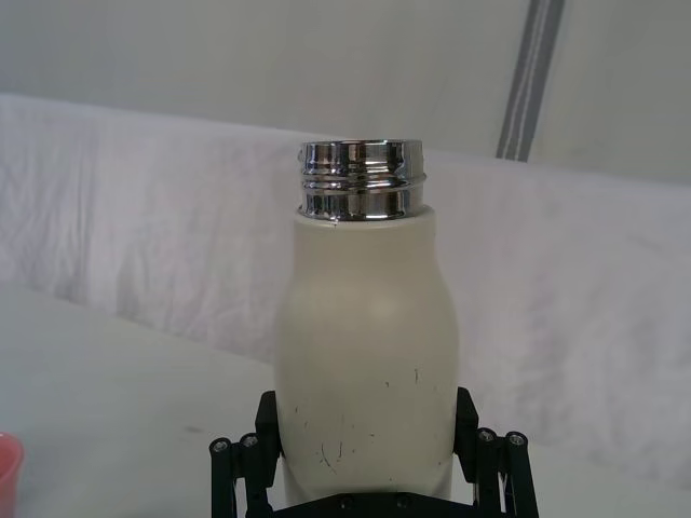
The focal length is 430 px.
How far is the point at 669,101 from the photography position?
0.629 m

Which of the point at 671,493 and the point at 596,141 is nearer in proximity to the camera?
the point at 671,493

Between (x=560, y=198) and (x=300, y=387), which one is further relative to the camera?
(x=560, y=198)

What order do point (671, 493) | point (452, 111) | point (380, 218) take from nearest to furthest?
point (380, 218)
point (671, 493)
point (452, 111)

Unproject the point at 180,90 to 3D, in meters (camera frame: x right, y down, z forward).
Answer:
(-0.360, -0.376, 0.903)

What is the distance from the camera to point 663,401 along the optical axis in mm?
499

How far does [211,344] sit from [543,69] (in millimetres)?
690

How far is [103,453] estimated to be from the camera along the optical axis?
370mm

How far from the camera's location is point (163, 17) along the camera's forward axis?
888 mm

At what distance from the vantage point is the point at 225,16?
33.27 inches

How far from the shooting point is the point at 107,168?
686mm

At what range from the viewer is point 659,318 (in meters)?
0.488

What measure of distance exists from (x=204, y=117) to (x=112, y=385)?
61.7 cm

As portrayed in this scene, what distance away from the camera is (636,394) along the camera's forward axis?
50.6 centimetres

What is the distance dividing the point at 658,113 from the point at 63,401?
0.869 meters

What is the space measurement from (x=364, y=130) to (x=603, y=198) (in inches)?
17.30

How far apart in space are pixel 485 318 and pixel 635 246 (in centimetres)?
18.8

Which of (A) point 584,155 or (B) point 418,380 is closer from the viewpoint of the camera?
(B) point 418,380

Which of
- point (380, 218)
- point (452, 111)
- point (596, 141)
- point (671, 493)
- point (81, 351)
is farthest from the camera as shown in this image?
point (452, 111)

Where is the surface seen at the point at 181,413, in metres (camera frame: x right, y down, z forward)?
(-0.175, 0.155, 0.442)

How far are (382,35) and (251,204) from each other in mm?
408

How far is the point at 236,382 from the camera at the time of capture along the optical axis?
518 millimetres

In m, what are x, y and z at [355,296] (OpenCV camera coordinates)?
(0.002, 0.009, 0.123)
